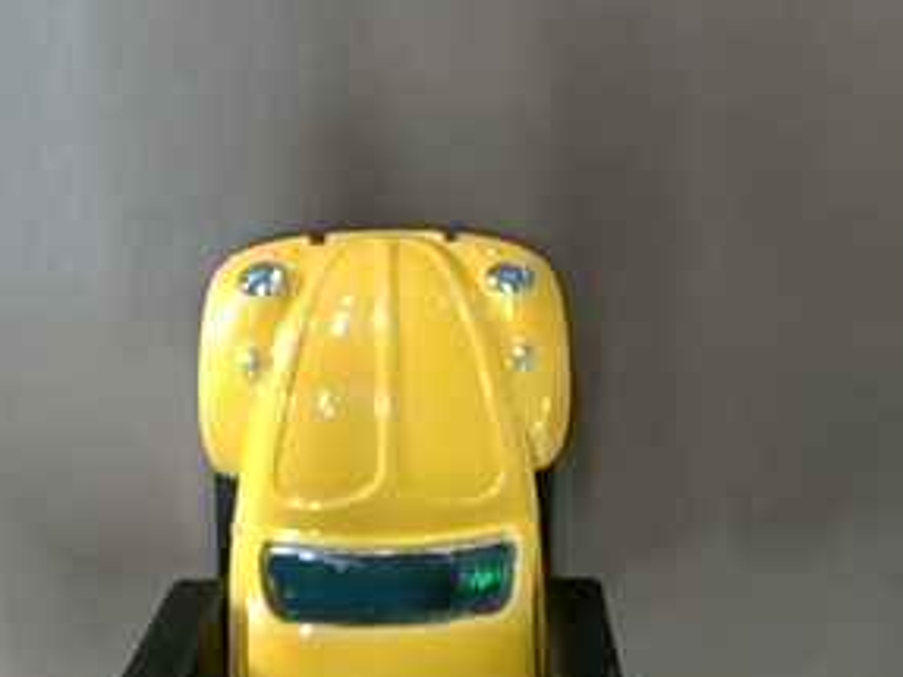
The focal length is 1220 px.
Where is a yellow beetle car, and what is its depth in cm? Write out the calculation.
Position in the image: (382, 373)
Opposite edges: (228, 577), (542, 577)
Size in pixels = 542 - 228 = 314 px
True size ≈ 3.5 cm
Depth = focal length · true size / size in pixels = 1220 · 3.5 / 314 = 13.6 cm
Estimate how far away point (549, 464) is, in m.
0.15
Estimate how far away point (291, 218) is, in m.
0.16
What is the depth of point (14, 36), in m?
0.16
